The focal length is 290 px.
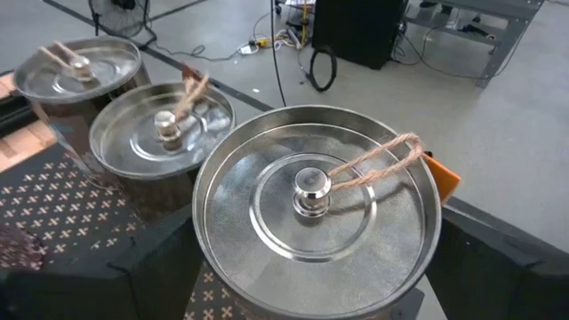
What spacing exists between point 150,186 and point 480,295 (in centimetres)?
13.3

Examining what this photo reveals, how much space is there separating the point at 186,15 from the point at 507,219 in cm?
287.2

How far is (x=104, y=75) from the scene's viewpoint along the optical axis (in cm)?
18.7

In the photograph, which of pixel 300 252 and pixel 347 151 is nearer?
pixel 300 252

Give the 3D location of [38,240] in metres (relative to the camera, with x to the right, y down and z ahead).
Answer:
(-0.172, 0.055, 0.202)

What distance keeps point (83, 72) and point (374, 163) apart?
191 millimetres

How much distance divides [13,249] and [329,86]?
187.6cm

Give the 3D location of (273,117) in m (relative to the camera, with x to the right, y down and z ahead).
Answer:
(-0.003, -0.018, 0.117)

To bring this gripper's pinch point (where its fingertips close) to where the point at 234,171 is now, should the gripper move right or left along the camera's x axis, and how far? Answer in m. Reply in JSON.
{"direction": "left", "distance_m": 0.029}

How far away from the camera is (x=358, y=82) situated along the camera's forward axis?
2066mm

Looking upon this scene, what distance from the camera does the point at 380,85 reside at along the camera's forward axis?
2048 mm

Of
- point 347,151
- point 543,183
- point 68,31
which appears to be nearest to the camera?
point 347,151

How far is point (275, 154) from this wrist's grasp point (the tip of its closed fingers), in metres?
0.03

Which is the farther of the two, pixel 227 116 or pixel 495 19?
pixel 495 19

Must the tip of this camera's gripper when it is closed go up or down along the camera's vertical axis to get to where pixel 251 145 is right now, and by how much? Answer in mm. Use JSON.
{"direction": "up", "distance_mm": 25}

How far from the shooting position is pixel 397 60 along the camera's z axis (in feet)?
7.42

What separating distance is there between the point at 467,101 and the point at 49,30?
3292mm

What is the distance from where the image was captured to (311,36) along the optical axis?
2.33 meters

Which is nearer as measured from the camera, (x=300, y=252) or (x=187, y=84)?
(x=300, y=252)

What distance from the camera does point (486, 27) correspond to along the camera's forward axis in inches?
81.36

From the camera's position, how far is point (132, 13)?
2229mm

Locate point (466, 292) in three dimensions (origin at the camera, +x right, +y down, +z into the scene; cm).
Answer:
(5.0, 3.5, 7.8)

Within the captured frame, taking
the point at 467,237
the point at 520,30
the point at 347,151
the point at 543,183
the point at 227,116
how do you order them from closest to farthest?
the point at 467,237 → the point at 347,151 → the point at 227,116 → the point at 543,183 → the point at 520,30

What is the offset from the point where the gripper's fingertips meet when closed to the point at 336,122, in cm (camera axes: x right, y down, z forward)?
(1.2, -3.5, 0.9)

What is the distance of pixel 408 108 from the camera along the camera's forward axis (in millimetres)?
1888

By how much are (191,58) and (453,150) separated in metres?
1.90

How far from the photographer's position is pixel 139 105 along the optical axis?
6.81 inches
